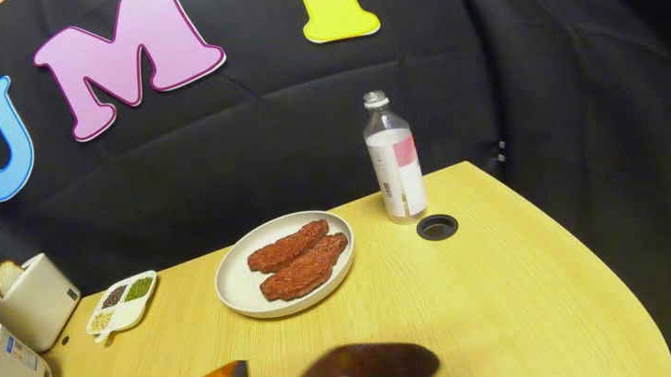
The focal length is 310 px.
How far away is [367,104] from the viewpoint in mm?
361

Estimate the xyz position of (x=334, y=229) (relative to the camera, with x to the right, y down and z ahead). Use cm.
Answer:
(-0.1, 6.6, 42.9)

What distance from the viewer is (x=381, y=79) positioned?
0.592m

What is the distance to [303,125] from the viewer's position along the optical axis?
0.574 m

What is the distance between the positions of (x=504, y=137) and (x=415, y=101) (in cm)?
29.6

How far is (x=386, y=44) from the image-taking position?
57.2cm

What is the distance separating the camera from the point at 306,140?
0.585 metres

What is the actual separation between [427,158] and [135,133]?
62.7 centimetres

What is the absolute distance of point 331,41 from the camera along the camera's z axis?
0.539m

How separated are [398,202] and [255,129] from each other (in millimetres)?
314

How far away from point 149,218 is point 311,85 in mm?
456

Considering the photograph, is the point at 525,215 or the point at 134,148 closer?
the point at 525,215

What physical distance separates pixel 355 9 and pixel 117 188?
0.655 metres

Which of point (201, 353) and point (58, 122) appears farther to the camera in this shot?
point (58, 122)

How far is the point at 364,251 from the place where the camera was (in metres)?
0.382

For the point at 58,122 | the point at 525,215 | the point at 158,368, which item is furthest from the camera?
the point at 58,122

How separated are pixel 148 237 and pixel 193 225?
0.117 meters

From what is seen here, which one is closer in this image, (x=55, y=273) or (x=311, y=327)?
(x=311, y=327)

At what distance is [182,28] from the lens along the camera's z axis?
44.5 centimetres

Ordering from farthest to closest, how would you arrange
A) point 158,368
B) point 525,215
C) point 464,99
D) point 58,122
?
1. point 464,99
2. point 58,122
3. point 525,215
4. point 158,368

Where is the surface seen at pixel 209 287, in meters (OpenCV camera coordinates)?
(-0.188, 0.167, 0.401)

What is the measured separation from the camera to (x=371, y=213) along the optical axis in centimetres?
46.6

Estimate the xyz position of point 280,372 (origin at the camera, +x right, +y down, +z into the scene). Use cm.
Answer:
(-4.7, 19.9, 23.3)
